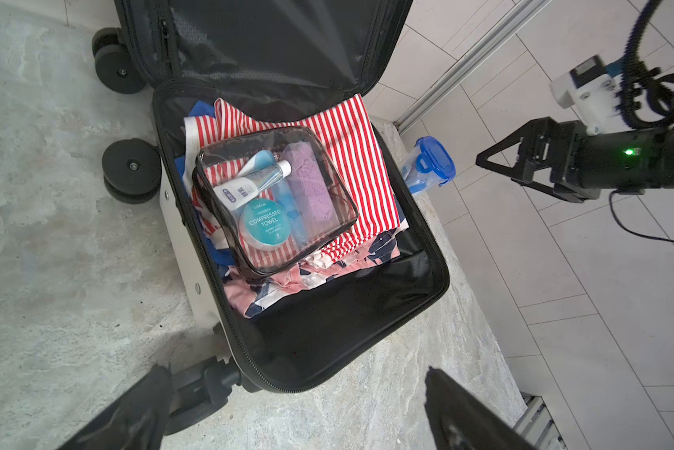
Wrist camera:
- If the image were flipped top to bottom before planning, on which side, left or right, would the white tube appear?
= left
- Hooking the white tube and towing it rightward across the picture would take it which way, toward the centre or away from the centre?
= toward the centre
